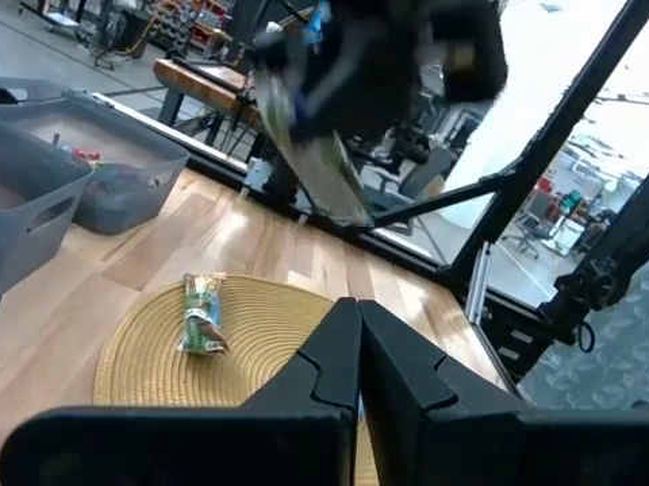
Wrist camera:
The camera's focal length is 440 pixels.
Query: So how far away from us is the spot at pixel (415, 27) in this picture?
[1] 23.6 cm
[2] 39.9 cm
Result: 1
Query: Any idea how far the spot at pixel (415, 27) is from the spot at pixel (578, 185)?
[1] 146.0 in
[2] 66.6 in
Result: 1
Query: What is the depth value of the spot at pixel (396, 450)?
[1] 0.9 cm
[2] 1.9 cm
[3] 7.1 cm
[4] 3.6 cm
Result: 3
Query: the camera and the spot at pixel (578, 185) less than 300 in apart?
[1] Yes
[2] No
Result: 1
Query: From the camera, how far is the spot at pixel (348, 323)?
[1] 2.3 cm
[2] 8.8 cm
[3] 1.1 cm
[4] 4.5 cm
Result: 2
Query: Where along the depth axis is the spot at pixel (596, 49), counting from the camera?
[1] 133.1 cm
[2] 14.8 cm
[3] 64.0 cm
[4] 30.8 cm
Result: 3
